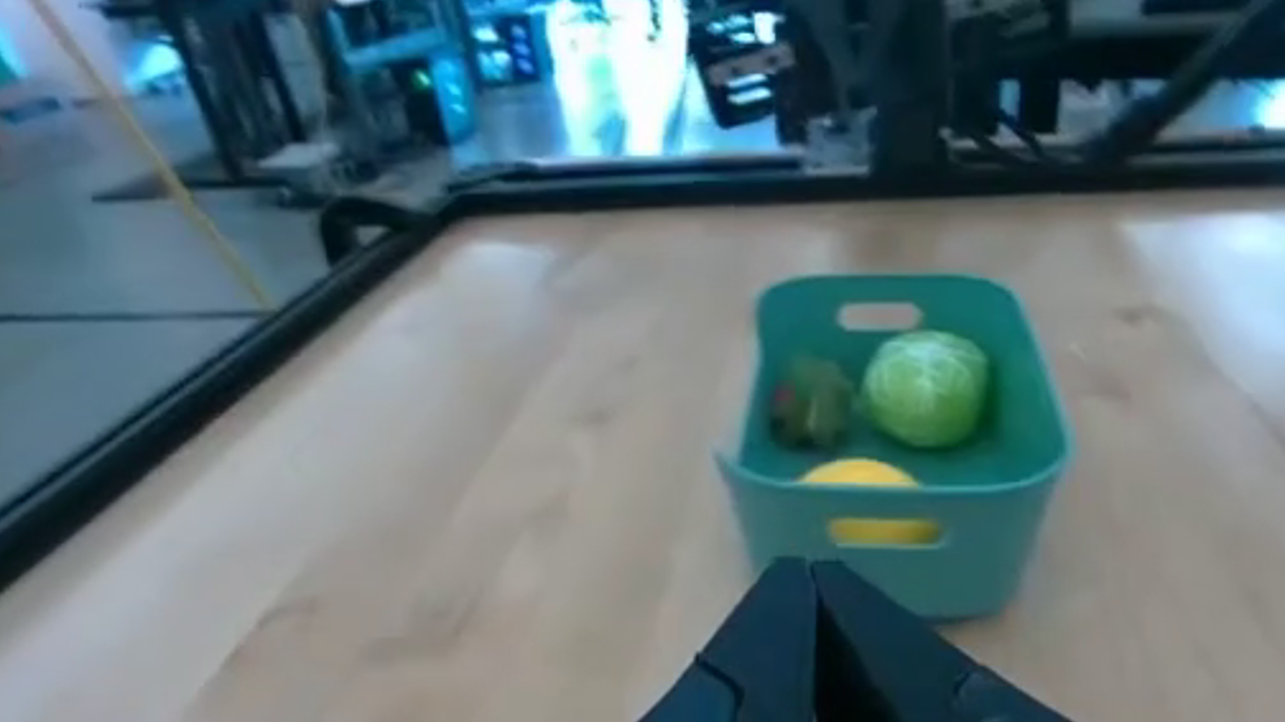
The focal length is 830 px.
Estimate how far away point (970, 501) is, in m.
0.22
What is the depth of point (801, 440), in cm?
33.7
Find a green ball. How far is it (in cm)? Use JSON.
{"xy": [929, 366], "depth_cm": 31.9}
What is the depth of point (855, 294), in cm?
34.9
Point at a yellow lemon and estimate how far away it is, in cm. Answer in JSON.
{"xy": [845, 529], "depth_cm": 23.7}
